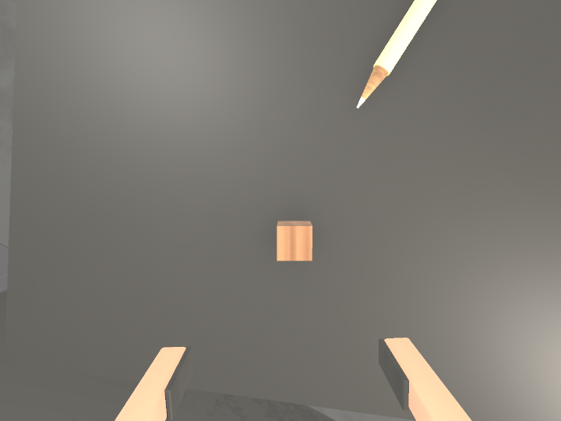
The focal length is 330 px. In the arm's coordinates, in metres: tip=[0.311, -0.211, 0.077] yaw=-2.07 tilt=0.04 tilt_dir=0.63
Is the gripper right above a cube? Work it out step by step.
Cube: pixel (294, 240)
Going straight down, the gripper lands at: (287, 296)
Offset right in the picture ≈ 0.005 m
Offset up in the picture ≈ 0.033 m
Picture right, in the arm's axes = (cos(yaw), sin(yaw)) = (cos(-2.07), sin(-2.07)) = (-0.479, -0.878)
Picture up, in the arm's axes = (-sin(yaw), cos(yaw)) = (0.878, -0.479)
Move = offset right × picture right + offset up × picture up = 0.005 × (-0.479, -0.878) + 0.033 × (0.878, -0.479) = (0.027, -0.020) m
Goal = tip + move = (0.311, -0.211) + (0.027, -0.020) = (0.338, -0.231) m
Length of the move = √(0.027² + (-0.020)²) = 0.034 m
Lined up (within 0.02 m)? 0.034 ≥ 0.02, so no
